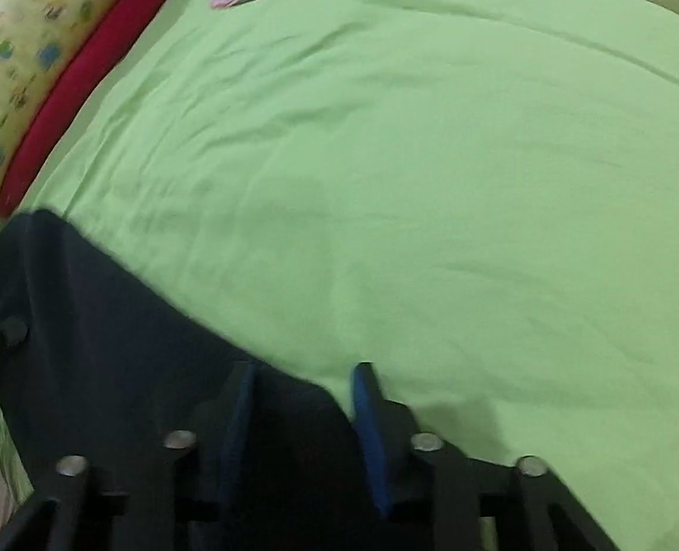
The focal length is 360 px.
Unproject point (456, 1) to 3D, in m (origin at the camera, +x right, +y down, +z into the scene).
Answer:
(0.070, -0.153, 0.153)

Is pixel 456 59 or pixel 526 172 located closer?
pixel 526 172

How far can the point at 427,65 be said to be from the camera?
0.145 m

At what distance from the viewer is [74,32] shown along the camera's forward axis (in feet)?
0.891

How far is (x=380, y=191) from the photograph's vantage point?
0.135 meters

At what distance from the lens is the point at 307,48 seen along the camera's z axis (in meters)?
0.179

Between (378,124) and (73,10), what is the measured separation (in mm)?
423

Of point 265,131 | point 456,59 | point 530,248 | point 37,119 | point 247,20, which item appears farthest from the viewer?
point 37,119

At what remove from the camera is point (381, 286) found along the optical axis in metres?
0.124

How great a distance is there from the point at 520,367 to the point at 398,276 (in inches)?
2.01

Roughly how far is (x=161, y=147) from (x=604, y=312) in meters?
0.244

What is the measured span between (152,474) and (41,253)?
0.594 feet

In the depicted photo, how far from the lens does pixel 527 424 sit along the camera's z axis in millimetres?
92

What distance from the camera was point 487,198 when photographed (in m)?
0.119

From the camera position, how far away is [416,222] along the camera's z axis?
12.6cm

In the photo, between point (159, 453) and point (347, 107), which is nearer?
point (159, 453)

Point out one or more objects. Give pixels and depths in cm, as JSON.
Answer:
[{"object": "pants", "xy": [116, 338], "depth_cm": 13.7}]

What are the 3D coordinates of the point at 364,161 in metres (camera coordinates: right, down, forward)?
(0.011, -0.046, 0.142)
